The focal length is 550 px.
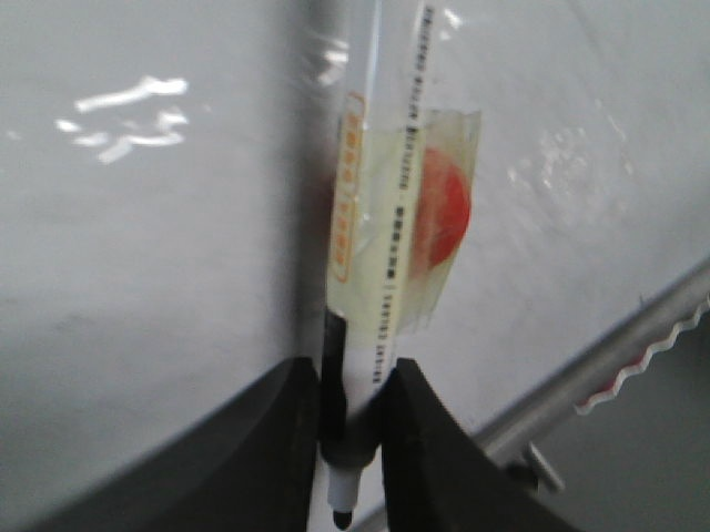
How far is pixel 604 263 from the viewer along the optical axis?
216mm

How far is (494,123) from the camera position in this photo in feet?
0.507

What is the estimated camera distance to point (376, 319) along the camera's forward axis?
10.0cm

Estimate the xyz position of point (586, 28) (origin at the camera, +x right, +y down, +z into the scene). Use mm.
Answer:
(70, -65, 167)

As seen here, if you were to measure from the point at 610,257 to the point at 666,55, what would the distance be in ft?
0.251

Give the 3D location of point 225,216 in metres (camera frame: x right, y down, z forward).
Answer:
(-0.027, -0.006, 0.112)

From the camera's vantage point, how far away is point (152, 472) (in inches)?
4.65

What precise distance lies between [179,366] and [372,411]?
42mm

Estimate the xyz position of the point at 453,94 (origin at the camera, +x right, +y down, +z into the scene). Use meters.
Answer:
(0.025, -0.039, 0.142)

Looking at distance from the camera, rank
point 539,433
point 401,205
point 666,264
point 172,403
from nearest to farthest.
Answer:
point 401,205, point 172,403, point 539,433, point 666,264

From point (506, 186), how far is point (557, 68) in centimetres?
3.8

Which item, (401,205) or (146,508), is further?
(146,508)

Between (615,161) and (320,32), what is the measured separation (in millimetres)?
133

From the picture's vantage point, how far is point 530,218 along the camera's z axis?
17.8 cm

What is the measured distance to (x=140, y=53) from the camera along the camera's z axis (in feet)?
0.308

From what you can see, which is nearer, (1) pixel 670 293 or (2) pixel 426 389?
(2) pixel 426 389

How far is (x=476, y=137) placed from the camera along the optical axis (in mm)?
142

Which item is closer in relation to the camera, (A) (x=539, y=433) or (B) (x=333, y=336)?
(B) (x=333, y=336)

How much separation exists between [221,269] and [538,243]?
0.374ft

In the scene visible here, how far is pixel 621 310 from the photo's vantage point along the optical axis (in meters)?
0.236

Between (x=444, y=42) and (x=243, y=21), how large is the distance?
0.176ft

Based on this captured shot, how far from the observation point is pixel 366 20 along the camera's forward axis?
84 mm

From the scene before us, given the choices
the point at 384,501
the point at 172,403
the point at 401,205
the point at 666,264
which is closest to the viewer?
the point at 401,205
